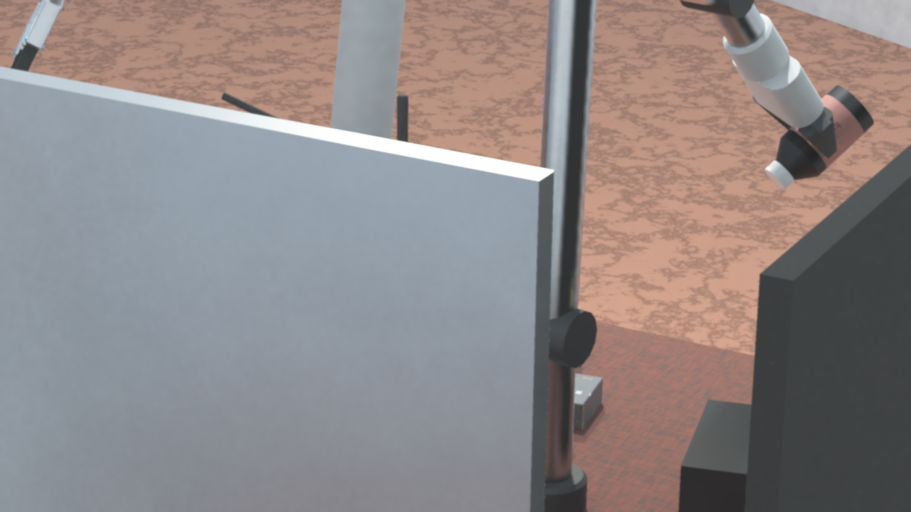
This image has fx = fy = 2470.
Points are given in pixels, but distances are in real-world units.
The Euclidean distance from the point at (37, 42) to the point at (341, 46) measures one foot.
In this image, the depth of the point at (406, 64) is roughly twenty feet.
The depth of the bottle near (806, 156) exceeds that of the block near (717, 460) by one foot.
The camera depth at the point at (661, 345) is nine feet.
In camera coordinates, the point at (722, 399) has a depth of eight feet.
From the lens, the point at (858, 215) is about five feet away.
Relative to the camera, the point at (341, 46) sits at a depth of eight feet.
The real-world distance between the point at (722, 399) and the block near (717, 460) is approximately one foot.
